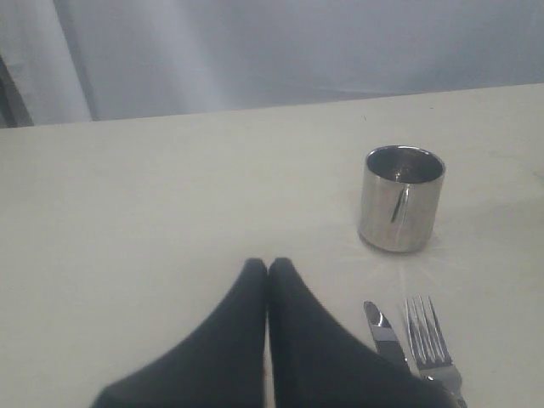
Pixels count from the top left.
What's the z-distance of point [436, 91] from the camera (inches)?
30.9 inches.
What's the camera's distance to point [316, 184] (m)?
0.491 metres.
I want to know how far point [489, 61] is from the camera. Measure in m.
0.788 metres.
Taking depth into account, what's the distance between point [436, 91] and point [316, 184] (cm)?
42.7 centimetres.
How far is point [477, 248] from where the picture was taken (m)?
0.385 metres.
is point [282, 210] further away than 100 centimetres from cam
No.
